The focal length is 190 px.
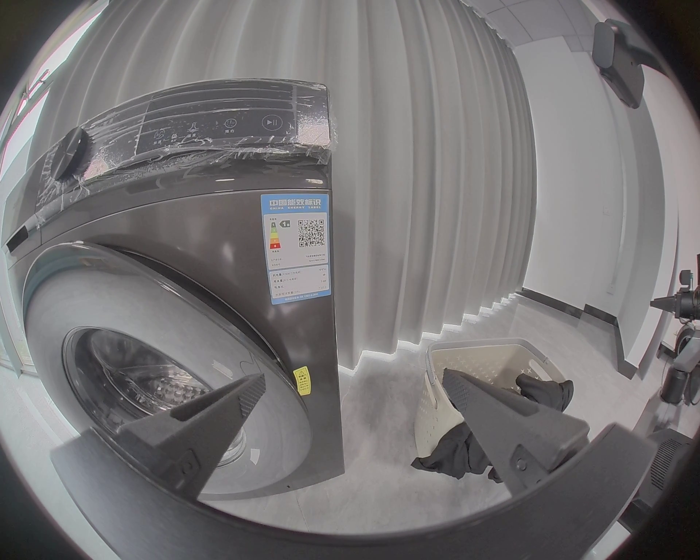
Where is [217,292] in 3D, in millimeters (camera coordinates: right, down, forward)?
(-130, 12, 164)

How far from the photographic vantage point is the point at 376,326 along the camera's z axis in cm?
91.3

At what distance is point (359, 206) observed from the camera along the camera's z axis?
0.641m

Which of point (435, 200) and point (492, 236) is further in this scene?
point (492, 236)

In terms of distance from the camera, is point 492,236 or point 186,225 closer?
point 186,225

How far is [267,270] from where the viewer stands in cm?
17.9

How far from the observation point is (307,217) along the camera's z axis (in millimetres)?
181

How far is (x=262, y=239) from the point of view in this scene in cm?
16.9

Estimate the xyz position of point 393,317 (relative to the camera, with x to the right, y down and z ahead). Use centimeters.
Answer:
(21.1, 18.0, 87.9)

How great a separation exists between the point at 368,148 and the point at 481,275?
1.114 m

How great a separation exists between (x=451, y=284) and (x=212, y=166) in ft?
3.667

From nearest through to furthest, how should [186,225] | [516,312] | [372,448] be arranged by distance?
[186,225], [372,448], [516,312]

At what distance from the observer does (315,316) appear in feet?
0.711

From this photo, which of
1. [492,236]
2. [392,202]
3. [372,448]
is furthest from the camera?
[492,236]

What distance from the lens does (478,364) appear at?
0.518 m

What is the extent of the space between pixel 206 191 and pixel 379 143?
0.738 m

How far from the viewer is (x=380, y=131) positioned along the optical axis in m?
0.631

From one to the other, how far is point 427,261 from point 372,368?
58.4cm

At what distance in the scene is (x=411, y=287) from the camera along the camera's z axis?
90.9cm

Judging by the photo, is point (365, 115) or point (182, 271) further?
point (365, 115)

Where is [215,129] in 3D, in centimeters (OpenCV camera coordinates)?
(-11.7, -13.1, 11.5)

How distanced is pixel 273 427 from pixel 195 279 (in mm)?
194

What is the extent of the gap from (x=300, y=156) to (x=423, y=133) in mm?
841
